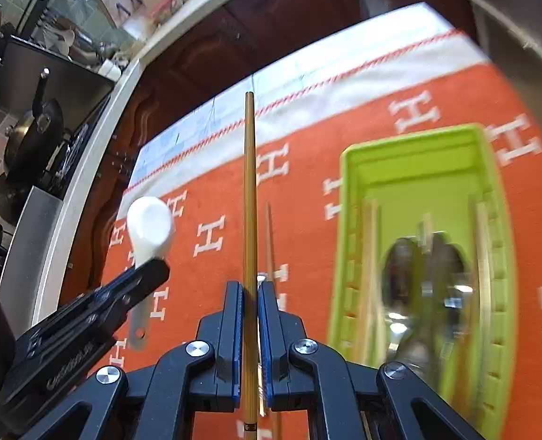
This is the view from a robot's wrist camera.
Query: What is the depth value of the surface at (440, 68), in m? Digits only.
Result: 0.254
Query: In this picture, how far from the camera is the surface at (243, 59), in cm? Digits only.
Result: 85.4
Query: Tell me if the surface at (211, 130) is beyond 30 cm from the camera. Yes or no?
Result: yes
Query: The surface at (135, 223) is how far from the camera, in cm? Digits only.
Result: 18.0
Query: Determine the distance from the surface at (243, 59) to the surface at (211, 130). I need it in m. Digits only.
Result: 0.551
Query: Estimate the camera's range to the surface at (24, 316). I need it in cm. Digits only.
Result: 40.1
